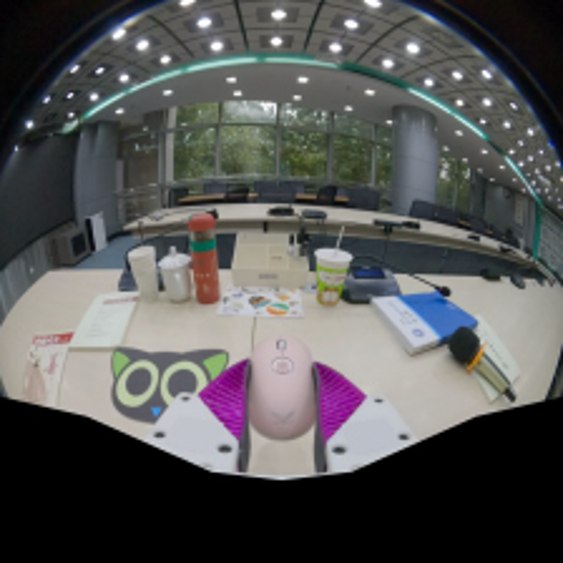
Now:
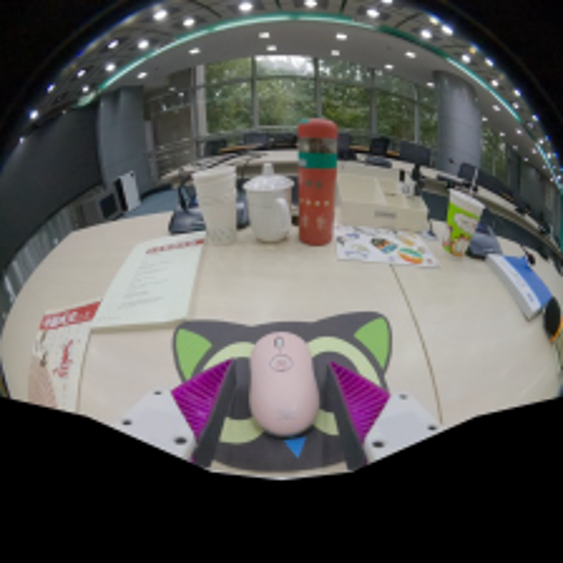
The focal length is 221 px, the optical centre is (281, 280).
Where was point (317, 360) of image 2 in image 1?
[176, 373]
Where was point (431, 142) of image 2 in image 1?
[386, 182]
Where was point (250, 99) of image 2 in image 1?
[214, 146]
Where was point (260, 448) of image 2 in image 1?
[140, 410]
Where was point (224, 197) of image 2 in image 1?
[149, 270]
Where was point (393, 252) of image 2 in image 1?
[262, 307]
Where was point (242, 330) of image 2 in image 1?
[145, 354]
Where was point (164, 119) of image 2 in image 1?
[136, 159]
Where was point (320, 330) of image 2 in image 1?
[184, 357]
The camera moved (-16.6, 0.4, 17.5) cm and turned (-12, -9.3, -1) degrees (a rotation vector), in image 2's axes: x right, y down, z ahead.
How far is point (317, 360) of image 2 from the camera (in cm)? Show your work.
In image 1: (176, 373)
Lens distortion: too large to triangulate
Depth ≈ 21.3 cm
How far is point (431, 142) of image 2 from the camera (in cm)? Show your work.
In image 1: (386, 182)
Lens distortion: too large to triangulate
Depth ≈ 371.2 cm
